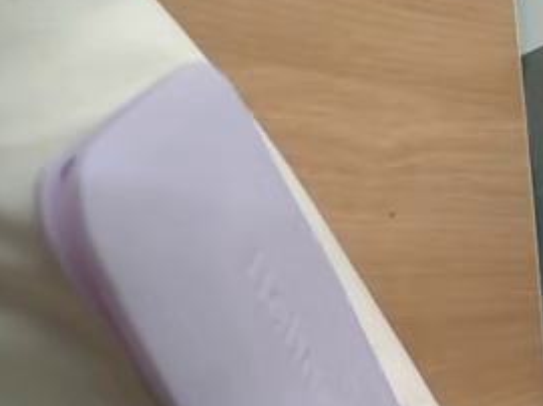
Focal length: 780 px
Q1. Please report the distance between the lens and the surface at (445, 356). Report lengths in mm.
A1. 287 millimeters

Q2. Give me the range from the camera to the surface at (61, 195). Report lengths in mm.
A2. 107 millimeters

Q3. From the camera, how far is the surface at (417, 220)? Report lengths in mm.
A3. 291 millimeters

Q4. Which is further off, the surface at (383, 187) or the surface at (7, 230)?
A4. The surface at (383, 187)

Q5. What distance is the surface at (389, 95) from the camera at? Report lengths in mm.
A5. 293 millimeters

